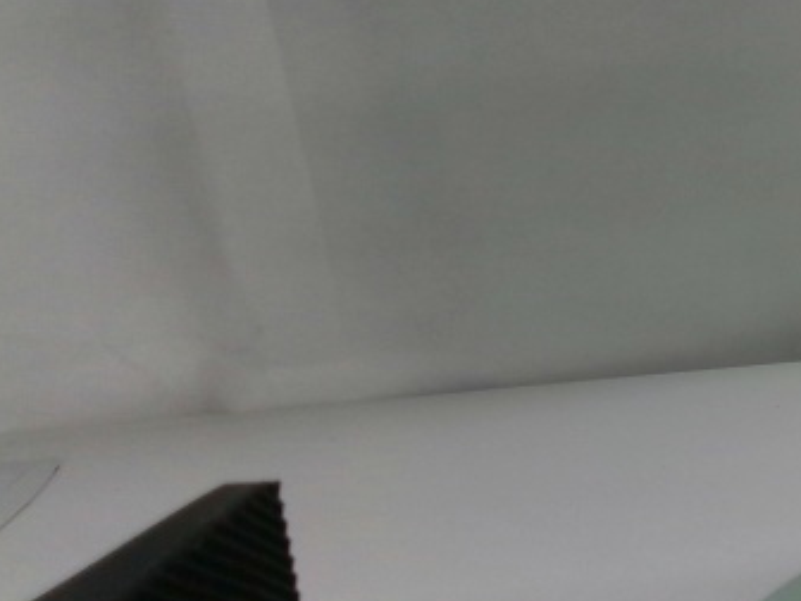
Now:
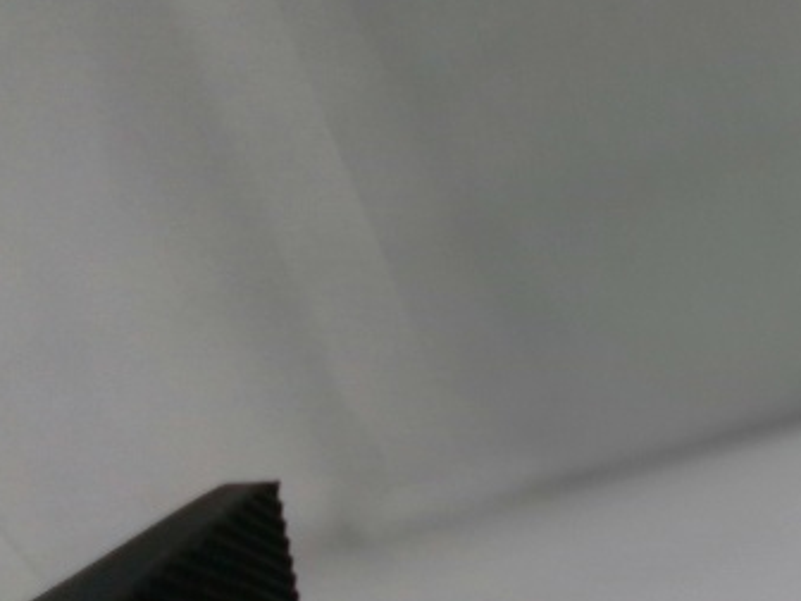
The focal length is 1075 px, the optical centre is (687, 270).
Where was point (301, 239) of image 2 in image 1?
[214, 89]
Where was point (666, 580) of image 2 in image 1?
[541, 498]
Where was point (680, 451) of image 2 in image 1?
[576, 378]
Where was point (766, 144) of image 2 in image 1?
[717, 77]
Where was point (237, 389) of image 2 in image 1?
[119, 238]
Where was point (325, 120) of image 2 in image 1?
out of view
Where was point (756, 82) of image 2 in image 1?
[719, 11]
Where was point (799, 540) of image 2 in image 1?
[683, 477]
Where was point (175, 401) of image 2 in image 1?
[50, 239]
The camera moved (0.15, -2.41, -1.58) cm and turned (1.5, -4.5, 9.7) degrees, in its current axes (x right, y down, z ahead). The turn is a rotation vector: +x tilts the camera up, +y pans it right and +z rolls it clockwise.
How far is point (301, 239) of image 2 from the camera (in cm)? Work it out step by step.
Match in image 1: (214, 89)
Lens distortion: small
Corrected for the turn = (214, 89) rotated by (-1.5, 4.5, -9.7) degrees = (292, 195)
Shift in y = 195 - 239 = -44 px
Pixels from centre = 195 - 270 = -75 px
Depth = (focal length * move down - pixels from centre * move ahead) / shift = (1075 * (-2.41) - (-75) * (-1.58)) / (-44) = (-2590.75 - 118.5) / (-44) = -2709.25 / (-44) = 61.6 cm
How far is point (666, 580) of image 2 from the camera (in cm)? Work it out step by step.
Match in image 1: (541, 498)
Lens distortion: small
Corrected for the turn = (541, 498) rotated by (-1.5, 4.5, -9.7) degrees = (668, 540)
Shift in y = 540 - 580 = -40 px
Pixels from centre = 540 - 270 = 270 px
Depth = (focal length * move down - pixels from centre * move ahead) / shift = (1075 * (-2.41) - 270 * (-1.58)) / (-40) = (-2590.75 - (-426.6)) / (-40) = -2164.15 / (-40) = 54.1 cm
